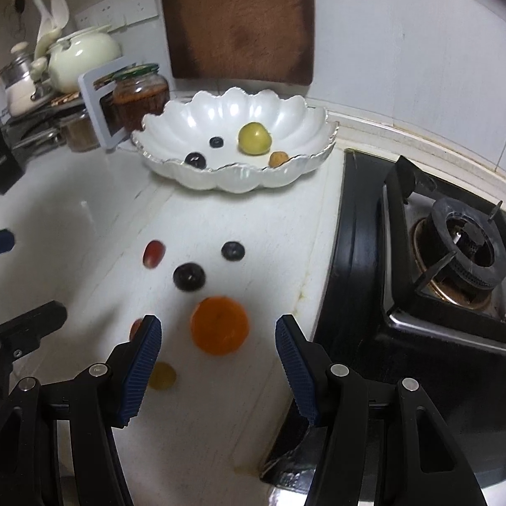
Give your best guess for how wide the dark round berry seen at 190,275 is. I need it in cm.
approximately 2.9 cm
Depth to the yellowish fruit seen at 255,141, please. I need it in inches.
approximately 12.9 in
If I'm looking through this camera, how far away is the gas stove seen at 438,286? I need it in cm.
approximately 17.6 cm
